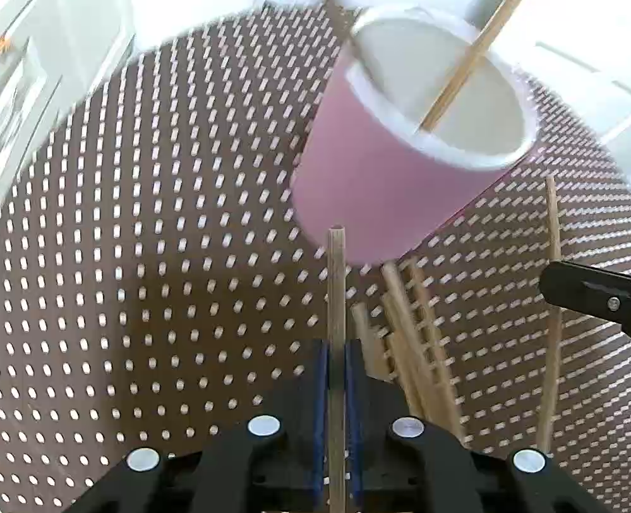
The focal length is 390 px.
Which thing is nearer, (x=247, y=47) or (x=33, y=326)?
(x=33, y=326)

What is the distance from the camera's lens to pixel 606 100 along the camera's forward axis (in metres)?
0.833

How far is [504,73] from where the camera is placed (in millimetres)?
136

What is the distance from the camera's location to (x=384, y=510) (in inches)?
2.60

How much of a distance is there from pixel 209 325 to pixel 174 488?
0.398 ft

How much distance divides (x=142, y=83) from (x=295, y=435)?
231 millimetres

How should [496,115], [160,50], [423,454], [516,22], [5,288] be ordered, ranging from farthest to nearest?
[516,22] > [160,50] > [5,288] > [496,115] > [423,454]

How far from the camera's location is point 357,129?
0.122 metres

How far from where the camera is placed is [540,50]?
0.707 metres

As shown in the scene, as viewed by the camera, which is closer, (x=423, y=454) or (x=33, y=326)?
(x=423, y=454)

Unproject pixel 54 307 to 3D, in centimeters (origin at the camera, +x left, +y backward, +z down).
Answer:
(13.3, -16.5, 2.6)

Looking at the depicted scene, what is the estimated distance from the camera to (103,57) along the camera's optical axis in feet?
2.688

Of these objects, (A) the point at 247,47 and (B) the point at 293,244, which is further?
(A) the point at 247,47

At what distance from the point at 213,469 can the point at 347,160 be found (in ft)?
0.364

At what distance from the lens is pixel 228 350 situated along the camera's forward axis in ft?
0.588

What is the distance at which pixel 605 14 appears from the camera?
55.6cm

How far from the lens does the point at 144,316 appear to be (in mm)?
176

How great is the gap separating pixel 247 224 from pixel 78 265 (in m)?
0.093

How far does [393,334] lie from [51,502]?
0.203 m

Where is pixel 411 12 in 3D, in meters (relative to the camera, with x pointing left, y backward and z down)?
(-0.038, -0.133, -0.100)

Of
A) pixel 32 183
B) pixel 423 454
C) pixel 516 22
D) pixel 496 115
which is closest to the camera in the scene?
pixel 423 454

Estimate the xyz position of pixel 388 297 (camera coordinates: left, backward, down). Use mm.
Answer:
(-39, -205, 22)

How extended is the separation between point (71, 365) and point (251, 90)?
192 millimetres
